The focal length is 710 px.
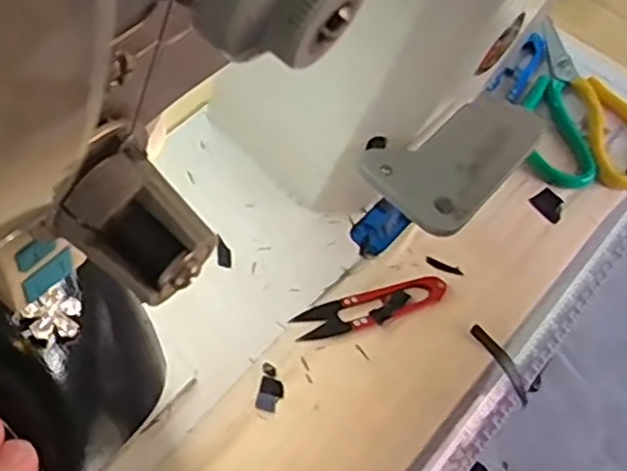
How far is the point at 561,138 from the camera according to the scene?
570mm

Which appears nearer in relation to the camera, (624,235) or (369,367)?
(369,367)

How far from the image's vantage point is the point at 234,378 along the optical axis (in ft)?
1.43

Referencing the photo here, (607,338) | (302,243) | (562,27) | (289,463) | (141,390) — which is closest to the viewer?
(141,390)

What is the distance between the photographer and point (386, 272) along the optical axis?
1.599 feet

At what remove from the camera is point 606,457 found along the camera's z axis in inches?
48.71

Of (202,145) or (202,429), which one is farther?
(202,145)

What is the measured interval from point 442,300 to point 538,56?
250mm

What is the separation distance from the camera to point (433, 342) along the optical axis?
466 millimetres

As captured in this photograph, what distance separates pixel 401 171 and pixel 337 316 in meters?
0.11

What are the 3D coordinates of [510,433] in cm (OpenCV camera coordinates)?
(32.9, 33.4, 124.5)

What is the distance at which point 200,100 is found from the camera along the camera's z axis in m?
0.50

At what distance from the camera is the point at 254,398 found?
432mm

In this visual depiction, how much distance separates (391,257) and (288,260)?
0.240 feet

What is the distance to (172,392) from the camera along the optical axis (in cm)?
42.0

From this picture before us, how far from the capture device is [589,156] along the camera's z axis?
55.1 cm

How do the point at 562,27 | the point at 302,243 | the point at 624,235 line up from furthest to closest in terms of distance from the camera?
1. the point at 562,27
2. the point at 624,235
3. the point at 302,243

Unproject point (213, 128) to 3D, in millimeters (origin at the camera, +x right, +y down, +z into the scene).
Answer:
(-72, -77, 504)

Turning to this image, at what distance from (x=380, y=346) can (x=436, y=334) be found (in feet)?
0.12

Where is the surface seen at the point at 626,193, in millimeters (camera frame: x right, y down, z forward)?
(226, -31, 543)

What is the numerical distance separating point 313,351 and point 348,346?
0.02m

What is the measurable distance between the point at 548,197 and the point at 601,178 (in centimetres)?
4.4

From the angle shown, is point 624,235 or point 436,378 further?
point 624,235
